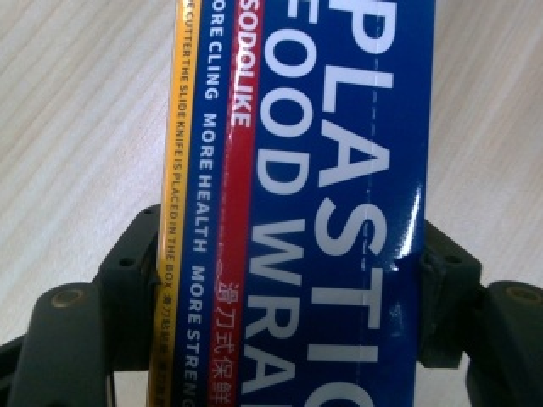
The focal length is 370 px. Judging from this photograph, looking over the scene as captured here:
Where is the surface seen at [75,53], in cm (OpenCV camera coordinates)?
(-6.3, -4.8, 11.2)

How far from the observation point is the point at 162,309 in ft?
0.228

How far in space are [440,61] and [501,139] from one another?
0.119 ft

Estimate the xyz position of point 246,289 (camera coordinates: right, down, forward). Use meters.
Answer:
(-0.005, 0.016, 0.068)

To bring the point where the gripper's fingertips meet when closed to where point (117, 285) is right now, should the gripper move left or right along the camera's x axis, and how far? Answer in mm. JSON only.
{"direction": "left", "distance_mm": 28}

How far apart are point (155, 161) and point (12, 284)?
0.059 m

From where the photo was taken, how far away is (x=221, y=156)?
0.068 metres

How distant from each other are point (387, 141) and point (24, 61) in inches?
4.38

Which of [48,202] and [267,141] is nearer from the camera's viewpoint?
[267,141]

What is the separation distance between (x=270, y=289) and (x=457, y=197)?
9.7 cm

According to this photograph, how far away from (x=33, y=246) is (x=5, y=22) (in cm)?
7.1

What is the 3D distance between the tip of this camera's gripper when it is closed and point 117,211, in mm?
49

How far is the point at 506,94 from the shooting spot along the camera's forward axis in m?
0.142

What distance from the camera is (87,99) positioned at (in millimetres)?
113

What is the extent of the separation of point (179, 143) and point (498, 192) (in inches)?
4.83

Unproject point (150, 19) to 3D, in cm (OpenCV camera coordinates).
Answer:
(-4.0, -6.0, 11.7)

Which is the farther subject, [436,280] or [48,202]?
[48,202]

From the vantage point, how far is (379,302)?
72mm

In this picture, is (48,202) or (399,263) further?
(48,202)

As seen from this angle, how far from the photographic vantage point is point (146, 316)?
0.225 ft

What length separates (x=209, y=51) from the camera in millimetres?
69

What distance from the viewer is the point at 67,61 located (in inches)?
4.39

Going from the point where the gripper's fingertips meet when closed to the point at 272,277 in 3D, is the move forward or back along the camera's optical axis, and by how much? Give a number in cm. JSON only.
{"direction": "back", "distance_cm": 4.5}

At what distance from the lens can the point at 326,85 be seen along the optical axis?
0.234 ft

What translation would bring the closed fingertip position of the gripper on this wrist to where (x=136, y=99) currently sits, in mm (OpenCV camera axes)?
(-43, -41, 2)
